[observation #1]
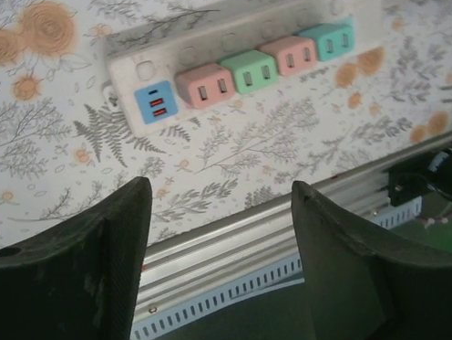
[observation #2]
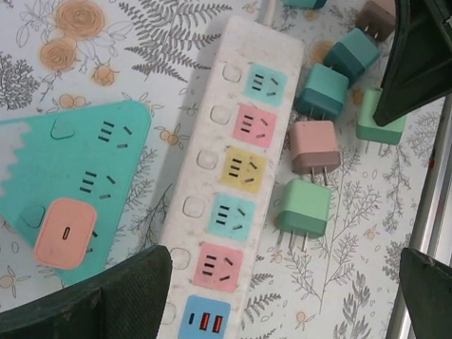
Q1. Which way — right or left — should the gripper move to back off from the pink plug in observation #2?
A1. left

